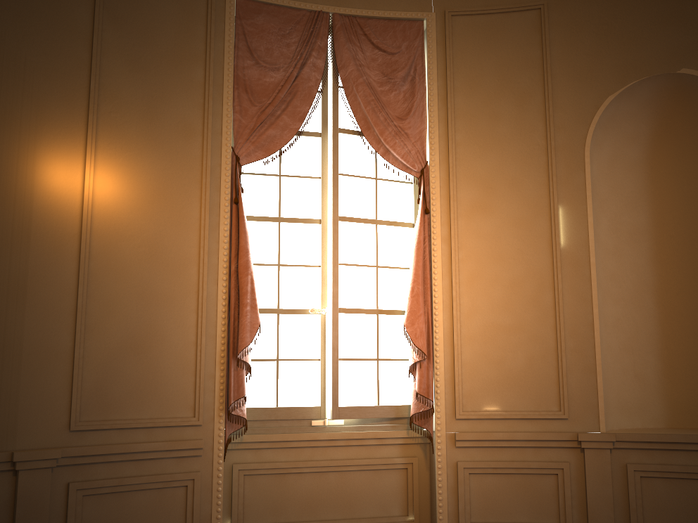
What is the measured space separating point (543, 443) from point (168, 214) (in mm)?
2680

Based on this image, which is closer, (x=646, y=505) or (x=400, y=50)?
(x=646, y=505)

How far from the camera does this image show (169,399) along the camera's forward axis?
360cm

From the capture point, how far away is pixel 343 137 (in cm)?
434

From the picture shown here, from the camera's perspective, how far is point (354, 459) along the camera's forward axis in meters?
4.03

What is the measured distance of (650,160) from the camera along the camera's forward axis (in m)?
4.30

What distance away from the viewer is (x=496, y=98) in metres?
4.28

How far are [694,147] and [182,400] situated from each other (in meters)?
3.69

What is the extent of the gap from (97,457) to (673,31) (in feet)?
14.0

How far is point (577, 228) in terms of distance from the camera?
399cm

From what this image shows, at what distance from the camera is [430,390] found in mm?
3877

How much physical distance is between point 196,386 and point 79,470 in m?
0.74

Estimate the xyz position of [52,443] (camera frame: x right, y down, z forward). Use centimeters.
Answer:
(-153, 94, 326)

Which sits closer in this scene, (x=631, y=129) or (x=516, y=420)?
(x=516, y=420)

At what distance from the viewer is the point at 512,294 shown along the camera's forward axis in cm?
401

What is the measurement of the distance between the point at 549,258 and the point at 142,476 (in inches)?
109

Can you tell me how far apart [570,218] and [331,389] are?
1913 millimetres

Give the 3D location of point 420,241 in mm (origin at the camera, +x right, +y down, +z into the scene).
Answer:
(465, -130, 4049)

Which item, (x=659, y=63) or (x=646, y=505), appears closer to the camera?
(x=646, y=505)

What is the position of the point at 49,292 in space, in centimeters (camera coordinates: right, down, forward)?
(-158, 17, 337)

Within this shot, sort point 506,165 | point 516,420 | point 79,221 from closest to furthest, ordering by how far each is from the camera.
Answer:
1. point 79,221
2. point 516,420
3. point 506,165

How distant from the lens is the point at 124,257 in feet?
11.9

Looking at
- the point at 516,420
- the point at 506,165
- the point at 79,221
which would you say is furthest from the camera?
the point at 506,165
